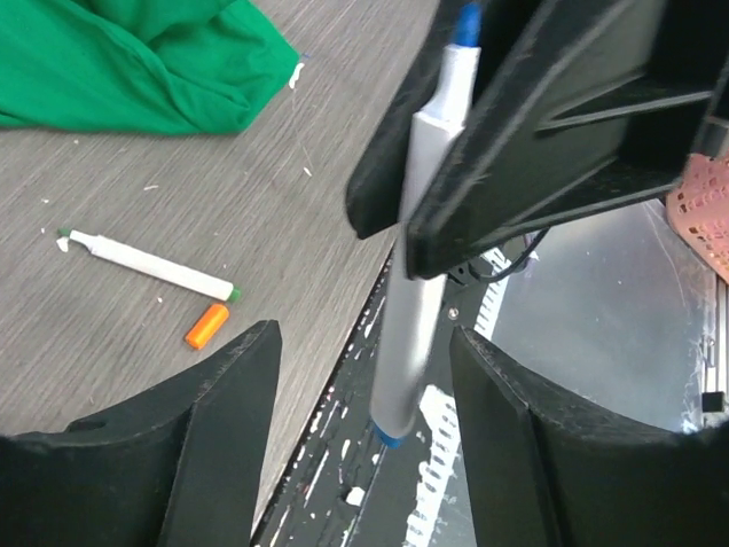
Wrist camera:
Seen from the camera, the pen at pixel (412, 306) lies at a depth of 0.107 metres.
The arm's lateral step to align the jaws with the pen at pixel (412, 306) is 0.012 metres to the right.
